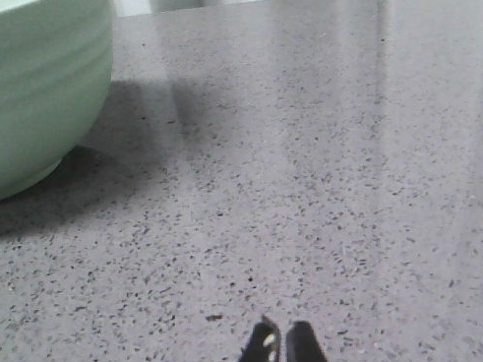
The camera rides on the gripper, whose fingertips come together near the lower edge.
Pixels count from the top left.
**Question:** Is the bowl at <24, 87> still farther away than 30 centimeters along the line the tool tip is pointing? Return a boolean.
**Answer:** False

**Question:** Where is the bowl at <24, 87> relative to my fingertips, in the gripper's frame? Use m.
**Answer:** You'd move 0.11 meters left, 0.05 meters up and 0.11 meters forward.

